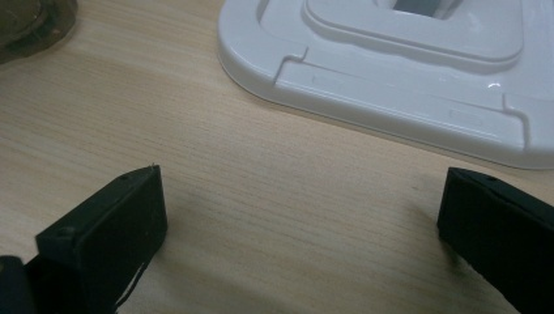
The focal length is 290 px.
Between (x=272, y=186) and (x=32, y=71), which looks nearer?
(x=272, y=186)

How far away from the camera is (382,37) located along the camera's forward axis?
0.12m

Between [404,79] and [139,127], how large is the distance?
11.1 centimetres

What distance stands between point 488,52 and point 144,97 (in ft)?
0.48

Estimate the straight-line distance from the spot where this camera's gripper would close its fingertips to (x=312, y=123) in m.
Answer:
0.02

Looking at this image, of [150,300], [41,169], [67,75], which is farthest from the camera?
[67,75]

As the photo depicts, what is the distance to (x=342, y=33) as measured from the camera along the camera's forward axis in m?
0.12

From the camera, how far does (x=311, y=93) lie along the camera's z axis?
111 millimetres

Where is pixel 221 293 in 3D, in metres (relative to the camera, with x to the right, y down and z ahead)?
(-0.017, 0.042, 0.087)

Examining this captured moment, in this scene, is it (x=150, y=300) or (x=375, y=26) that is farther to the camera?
(x=375, y=26)

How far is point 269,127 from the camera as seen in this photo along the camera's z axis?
115 millimetres

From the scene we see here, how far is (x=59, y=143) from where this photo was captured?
0.11 meters

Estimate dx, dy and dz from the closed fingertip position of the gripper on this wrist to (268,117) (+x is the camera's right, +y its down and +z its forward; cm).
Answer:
(-1.2, -2.3, 0.5)

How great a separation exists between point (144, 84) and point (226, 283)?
0.09 metres

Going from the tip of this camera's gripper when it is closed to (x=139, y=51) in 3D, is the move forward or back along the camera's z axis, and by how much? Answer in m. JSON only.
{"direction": "forward", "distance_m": 0.022}

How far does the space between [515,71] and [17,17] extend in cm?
22.5

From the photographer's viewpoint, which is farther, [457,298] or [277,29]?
[277,29]

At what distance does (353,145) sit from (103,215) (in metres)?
0.09

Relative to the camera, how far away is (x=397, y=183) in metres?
0.10

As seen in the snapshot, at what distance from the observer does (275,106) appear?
0.392 feet

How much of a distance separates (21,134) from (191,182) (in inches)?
2.93

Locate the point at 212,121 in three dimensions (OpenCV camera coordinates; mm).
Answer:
(-26, -15, 116)

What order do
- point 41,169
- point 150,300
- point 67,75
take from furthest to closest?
1. point 67,75
2. point 41,169
3. point 150,300

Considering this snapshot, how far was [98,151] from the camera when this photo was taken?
0.360 ft

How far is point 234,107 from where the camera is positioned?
0.391ft

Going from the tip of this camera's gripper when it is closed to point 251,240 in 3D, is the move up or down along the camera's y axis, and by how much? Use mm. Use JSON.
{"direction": "down", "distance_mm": 21}

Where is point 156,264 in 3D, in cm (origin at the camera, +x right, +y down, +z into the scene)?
(-3.9, 3.5, 9.1)
